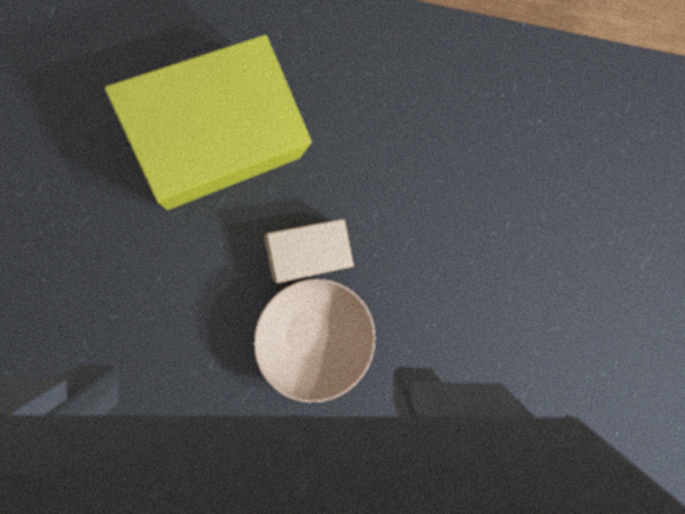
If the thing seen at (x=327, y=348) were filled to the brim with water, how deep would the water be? 5 cm
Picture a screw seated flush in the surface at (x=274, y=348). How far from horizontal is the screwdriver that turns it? 56 deg
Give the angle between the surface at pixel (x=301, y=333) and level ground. 0 deg
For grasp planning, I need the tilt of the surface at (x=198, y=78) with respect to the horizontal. 0 deg
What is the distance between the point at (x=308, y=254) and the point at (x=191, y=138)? 16 cm
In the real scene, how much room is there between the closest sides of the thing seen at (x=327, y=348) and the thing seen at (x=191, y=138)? 12 cm
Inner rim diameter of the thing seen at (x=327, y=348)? 13 cm
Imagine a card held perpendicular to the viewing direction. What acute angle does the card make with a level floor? 14 deg
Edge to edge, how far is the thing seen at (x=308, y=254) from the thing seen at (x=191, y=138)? 7 cm
